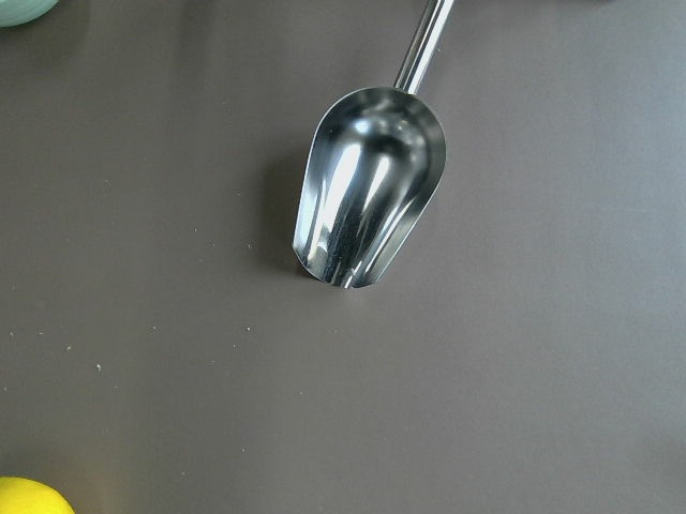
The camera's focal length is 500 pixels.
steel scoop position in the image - column 371, row 187
